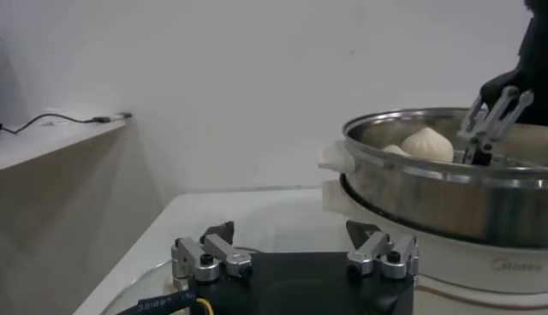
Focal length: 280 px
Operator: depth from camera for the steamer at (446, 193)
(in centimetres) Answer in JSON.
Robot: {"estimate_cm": 24.5}
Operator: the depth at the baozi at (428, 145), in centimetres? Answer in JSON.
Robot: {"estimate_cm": 41.6}
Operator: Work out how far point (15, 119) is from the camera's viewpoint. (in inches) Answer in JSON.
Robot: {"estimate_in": 29.0}
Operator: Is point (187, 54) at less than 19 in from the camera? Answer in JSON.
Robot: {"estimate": false}
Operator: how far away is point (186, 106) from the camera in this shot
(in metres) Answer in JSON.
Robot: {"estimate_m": 0.690}
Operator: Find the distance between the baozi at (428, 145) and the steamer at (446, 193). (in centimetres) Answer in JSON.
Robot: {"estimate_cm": 19.4}
